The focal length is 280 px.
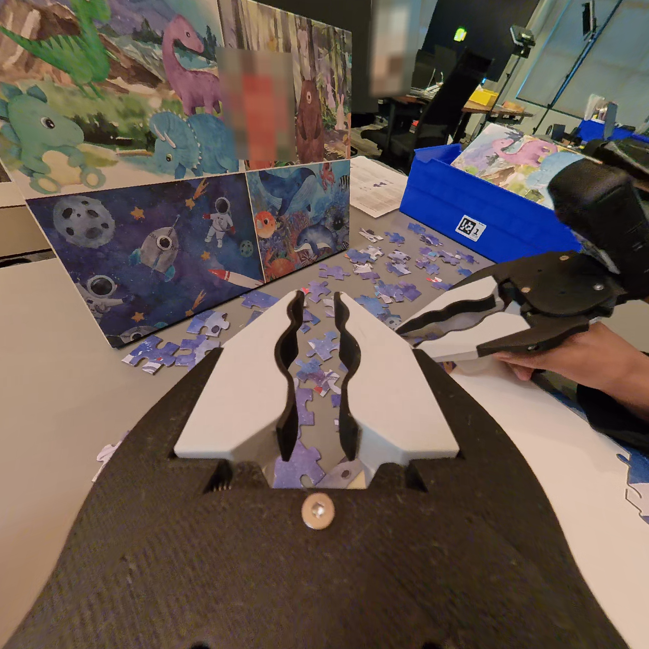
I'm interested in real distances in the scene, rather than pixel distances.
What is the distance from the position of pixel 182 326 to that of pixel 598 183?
30.9 centimetres

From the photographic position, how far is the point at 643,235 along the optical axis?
0.558 feet

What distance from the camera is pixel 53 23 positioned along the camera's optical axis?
0.467 feet

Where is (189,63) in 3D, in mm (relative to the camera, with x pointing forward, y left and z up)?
(190, 94, 182)

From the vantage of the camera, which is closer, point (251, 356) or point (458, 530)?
point (458, 530)

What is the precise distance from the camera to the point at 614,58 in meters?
4.292

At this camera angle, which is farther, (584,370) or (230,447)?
(584,370)

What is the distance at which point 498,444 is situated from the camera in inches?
2.60

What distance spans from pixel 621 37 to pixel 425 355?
7.470m

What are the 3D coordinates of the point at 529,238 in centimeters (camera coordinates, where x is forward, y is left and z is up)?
(41.6, -30.8, 13.0)

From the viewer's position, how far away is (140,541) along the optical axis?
0.047 metres

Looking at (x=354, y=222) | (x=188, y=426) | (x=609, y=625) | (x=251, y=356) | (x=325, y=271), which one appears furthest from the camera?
(x=354, y=222)

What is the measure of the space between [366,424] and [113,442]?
7.37 inches

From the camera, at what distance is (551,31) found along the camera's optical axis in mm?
4610

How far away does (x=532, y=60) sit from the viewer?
16.073 feet

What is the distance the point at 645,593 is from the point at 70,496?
1.186 feet

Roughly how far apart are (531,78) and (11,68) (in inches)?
299.27

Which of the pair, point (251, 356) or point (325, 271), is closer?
point (251, 356)

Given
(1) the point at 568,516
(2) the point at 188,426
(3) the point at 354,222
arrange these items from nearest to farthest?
(2) the point at 188,426, (1) the point at 568,516, (3) the point at 354,222

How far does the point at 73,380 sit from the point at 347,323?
0.696ft

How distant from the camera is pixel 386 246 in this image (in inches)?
16.97

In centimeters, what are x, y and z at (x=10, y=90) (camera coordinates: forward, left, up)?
(13.9, 16.0, 12.0)

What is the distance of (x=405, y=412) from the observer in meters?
0.074
